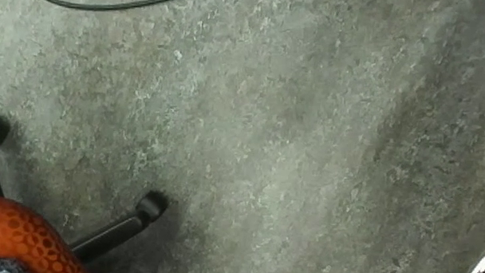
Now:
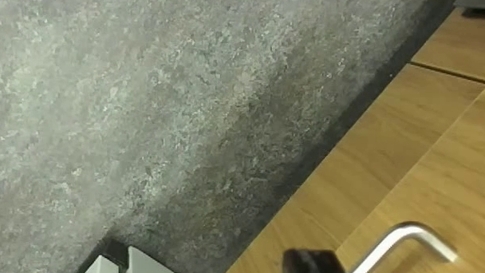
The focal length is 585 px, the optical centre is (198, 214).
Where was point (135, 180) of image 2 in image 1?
[383, 272]
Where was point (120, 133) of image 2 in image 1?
[364, 230]
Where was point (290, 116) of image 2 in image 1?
out of view
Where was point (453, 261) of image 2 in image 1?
moved
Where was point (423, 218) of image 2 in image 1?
moved
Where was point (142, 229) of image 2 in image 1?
out of view
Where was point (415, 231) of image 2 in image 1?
moved
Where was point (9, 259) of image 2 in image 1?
out of view
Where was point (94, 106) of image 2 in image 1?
[337, 208]
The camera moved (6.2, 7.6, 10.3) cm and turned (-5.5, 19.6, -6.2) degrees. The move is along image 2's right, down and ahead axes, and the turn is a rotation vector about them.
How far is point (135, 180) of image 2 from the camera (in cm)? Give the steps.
Same point in image 1: (383, 272)
Lens distortion: small
With the camera's turn undone = (383, 272) rotated by (5.5, -19.6, 6.2) degrees = (173, 222)
Parallax in y = 222 - 180 = 42 px
Pixels from centre = 222 - 214 = 8 px
Depth = (focal length * move down - pixels from centre * move ahead) / parallax = (585 * 7.6 - 8 * 10.3) / 42 = (4446 - 82.4) / 42 = 4363.6 / 42 = 103.9 cm
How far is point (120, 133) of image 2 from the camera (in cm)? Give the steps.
Same point in image 1: (364, 230)
Lens distortion: small
With the camera's turn undone = (364, 230) rotated by (5.5, -19.6, 6.2) degrees = (160, 180)
Parallax in y = 180 - 133 = 47 px
Pixels from centre = 180 - 214 = -34 px
Depth = (focal length * move down - pixels from centre * move ahead) / parallax = (585 * 7.6 - (-34) * 10.3) / 47 = (4446 - (-350.2)) / 47 = 4796.2 / 47 = 102.0 cm
